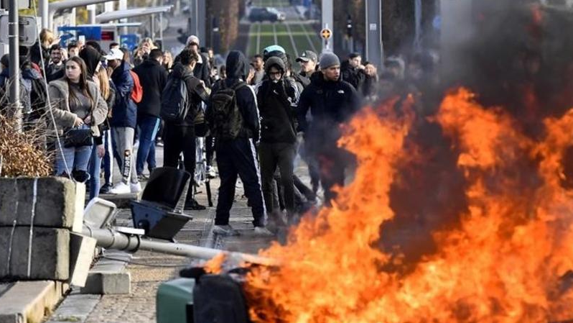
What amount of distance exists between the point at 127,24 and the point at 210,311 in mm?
53808

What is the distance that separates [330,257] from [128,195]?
1006 cm

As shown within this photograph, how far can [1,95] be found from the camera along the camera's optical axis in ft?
53.5

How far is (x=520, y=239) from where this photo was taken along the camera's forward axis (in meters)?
8.55

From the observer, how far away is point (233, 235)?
51.5ft

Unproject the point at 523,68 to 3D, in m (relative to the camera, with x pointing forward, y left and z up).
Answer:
(9.39, -1.38, 0.54)

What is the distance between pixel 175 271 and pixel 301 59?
932 cm

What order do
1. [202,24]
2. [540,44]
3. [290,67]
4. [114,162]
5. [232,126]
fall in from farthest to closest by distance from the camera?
[202,24] → [114,162] → [290,67] → [232,126] → [540,44]

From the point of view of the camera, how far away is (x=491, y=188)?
8606 millimetres

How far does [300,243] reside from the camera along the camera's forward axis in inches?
346

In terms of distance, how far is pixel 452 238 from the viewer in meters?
8.45

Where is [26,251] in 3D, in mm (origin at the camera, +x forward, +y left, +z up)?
(10991, 1764, -609)

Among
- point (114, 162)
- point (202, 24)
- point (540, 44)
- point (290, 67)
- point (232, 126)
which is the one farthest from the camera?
point (202, 24)

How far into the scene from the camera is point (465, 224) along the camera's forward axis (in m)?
8.49

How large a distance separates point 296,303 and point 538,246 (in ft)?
4.51

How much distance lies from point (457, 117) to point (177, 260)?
518 cm

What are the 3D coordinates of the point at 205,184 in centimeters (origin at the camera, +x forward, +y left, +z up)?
(2171, 109, -31)

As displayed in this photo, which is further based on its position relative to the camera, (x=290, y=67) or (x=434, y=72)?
(x=290, y=67)

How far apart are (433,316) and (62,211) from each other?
3.55 meters

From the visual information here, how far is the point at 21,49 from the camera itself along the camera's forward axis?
54.5ft

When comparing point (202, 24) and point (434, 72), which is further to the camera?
point (202, 24)

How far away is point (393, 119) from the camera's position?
9.46 meters

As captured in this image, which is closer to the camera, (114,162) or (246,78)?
(246,78)
